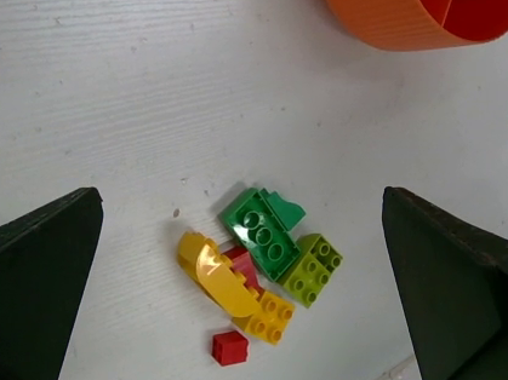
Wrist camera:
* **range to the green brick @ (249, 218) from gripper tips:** 18 centimeters
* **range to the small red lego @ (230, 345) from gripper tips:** 21 centimeters
